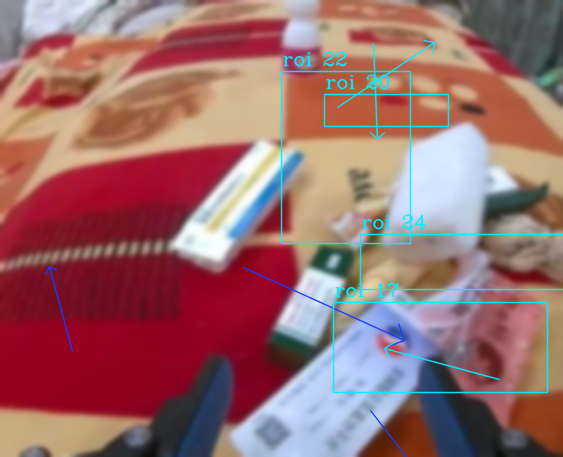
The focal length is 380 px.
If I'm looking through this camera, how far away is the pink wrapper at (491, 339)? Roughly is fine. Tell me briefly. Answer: It's 17 cm away.
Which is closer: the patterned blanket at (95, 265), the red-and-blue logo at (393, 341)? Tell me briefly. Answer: The red-and-blue logo, I think.
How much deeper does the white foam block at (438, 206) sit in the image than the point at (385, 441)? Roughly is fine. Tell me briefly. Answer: It's 4 cm deeper.
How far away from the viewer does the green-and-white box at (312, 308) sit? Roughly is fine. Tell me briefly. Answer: I'd estimate 20 cm.
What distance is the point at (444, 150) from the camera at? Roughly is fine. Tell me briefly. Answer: Its depth is about 22 cm.
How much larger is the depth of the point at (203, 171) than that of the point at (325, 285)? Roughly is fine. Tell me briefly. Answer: by 11 cm
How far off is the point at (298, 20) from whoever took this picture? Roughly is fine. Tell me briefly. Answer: 42 cm from the camera.
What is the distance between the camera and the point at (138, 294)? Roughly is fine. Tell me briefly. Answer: Looks like 23 cm.
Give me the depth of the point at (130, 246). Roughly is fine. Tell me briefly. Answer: Maybe 26 cm.
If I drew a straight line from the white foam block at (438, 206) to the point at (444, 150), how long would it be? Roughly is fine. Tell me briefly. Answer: 5 cm
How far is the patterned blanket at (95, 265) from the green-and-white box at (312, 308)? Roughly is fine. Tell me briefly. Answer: roughly 16 cm
